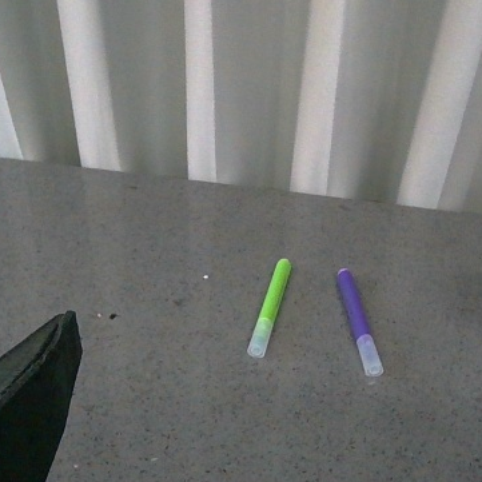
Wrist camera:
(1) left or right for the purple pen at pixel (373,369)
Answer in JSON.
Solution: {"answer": "right"}
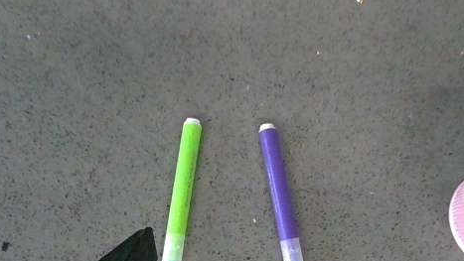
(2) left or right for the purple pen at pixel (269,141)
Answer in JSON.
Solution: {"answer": "left"}
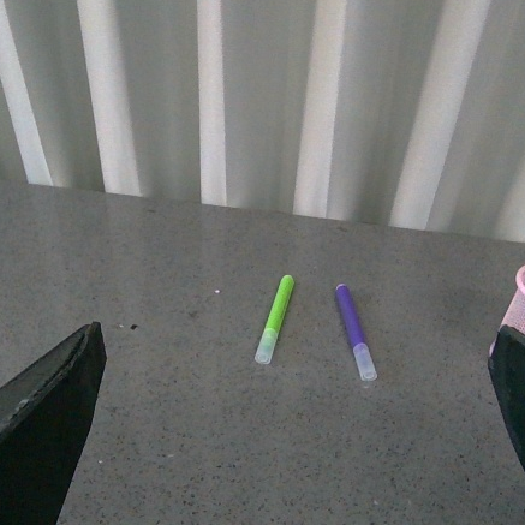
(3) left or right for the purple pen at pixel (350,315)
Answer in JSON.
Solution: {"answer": "right"}
